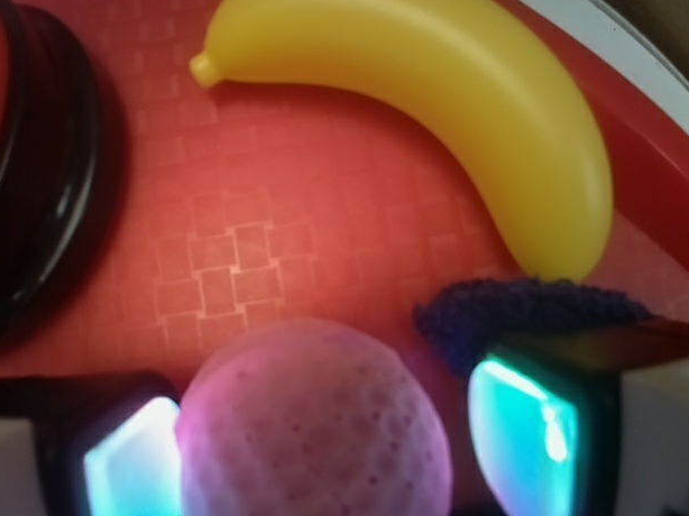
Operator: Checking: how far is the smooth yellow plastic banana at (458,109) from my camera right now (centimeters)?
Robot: 6.8 centimeters
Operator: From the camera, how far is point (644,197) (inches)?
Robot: 3.2 inches
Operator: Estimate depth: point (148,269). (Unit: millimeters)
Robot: 76 millimeters
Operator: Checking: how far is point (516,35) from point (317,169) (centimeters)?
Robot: 4.6 centimeters
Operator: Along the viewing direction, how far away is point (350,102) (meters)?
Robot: 0.086 meters
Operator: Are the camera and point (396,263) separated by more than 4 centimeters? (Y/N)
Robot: Y
